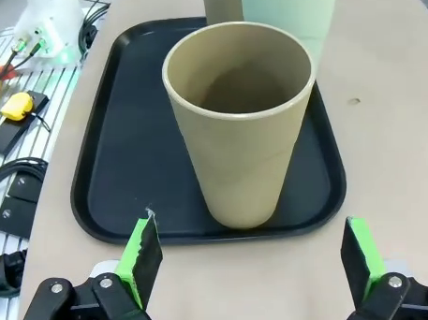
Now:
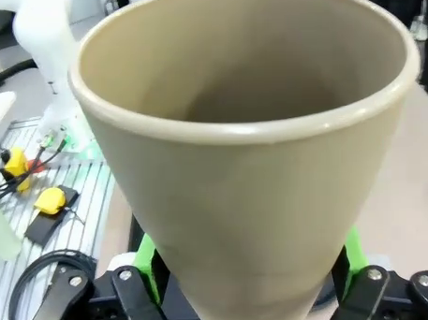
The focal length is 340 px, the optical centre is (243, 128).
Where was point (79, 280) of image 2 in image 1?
on the gripper
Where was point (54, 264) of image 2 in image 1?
[14, 174]
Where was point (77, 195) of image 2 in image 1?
[46, 100]
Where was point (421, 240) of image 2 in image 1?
out of view
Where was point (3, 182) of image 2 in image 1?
out of view
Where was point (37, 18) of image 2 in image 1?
out of view
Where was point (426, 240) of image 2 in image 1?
out of view
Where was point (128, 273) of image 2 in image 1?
on the gripper
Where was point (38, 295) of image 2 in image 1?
out of view
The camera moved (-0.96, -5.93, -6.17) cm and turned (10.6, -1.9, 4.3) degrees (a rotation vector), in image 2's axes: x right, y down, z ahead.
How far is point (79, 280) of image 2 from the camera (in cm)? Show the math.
In image 1: it moves with the camera, so can't triangulate
Depth: about 9.1 cm
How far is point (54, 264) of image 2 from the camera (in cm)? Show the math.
In image 1: (14, 174)
Lens distortion: too large to triangulate
Depth: about 53.5 cm
